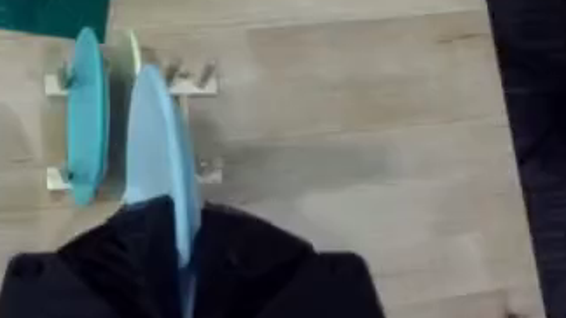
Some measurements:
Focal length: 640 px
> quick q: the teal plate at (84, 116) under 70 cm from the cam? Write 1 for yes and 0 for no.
1
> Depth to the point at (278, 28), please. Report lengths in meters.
0.516 m, roughly.
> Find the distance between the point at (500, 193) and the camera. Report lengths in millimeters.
Its depth is about 551 mm.
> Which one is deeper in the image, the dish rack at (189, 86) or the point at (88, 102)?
I'd go with the dish rack at (189, 86).
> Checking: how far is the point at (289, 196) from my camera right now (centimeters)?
I'd estimate 49.8 cm.
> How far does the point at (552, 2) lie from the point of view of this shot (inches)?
About 67.6 in.
